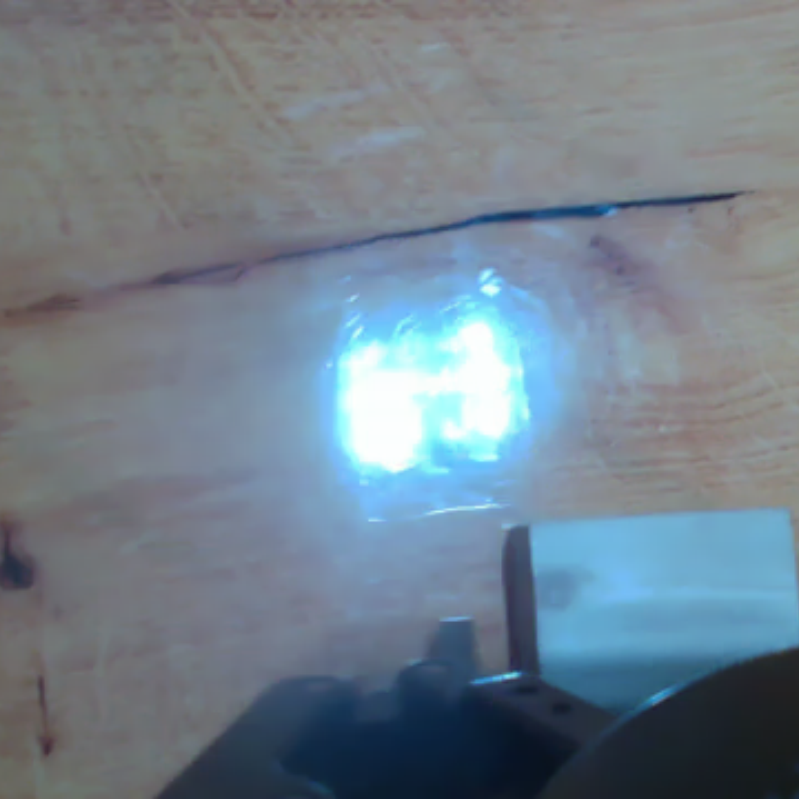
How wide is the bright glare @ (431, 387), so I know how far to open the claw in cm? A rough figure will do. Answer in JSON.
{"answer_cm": 4}
